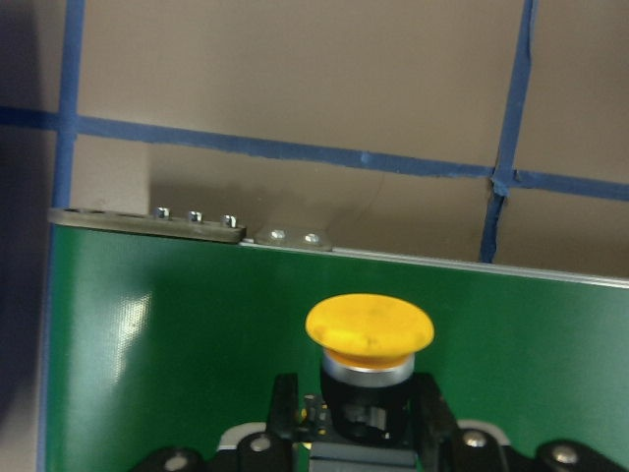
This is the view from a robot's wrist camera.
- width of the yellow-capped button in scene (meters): 0.040
